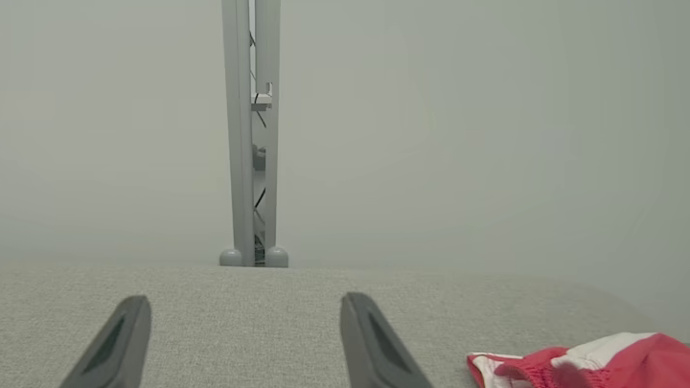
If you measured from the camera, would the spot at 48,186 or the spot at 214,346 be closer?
the spot at 214,346

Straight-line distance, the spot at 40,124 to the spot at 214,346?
52.4 centimeters

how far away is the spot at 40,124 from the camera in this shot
64.7 centimeters

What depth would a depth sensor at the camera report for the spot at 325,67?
69.0 centimeters

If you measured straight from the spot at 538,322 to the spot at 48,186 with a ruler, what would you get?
68.7 centimeters

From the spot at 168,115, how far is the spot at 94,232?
23.7 centimeters

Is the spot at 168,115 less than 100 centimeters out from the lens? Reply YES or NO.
YES

